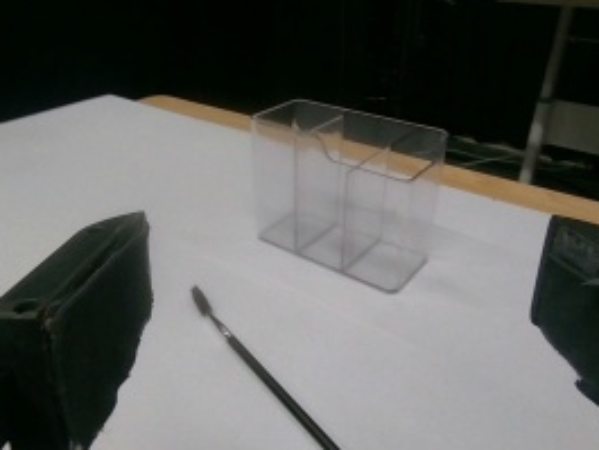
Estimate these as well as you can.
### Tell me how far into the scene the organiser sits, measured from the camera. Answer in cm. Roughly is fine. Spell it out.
thirty-two centimetres

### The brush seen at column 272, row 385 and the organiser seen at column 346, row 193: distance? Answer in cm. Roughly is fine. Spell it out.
thirteen centimetres

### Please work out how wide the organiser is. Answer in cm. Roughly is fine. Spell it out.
thirteen centimetres

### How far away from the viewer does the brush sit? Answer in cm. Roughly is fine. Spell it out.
twenty-seven centimetres

